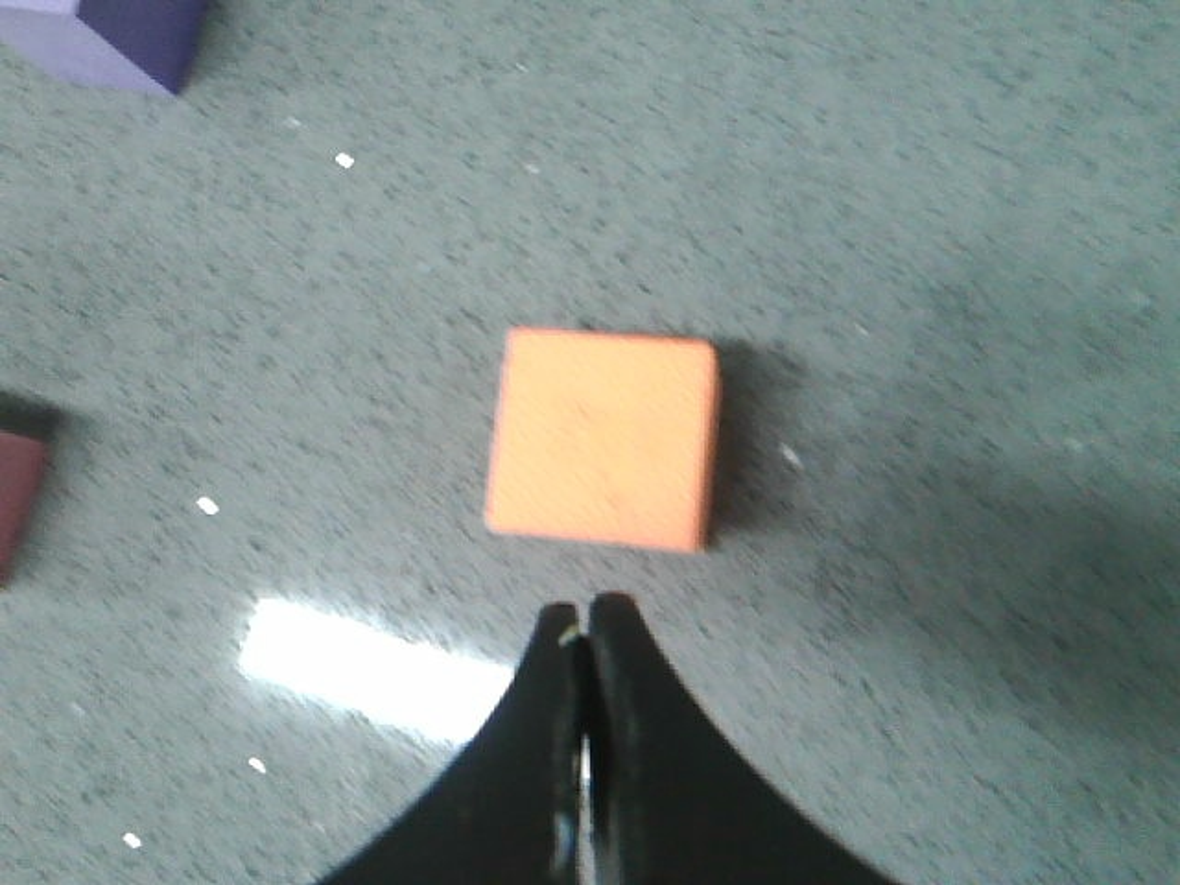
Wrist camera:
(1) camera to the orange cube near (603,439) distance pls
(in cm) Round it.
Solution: 25 centimetres
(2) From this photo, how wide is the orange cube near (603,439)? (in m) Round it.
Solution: 0.06 metres
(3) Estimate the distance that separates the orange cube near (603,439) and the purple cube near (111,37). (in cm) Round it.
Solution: 24 centimetres
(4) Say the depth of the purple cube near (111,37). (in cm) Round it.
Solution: 33 centimetres
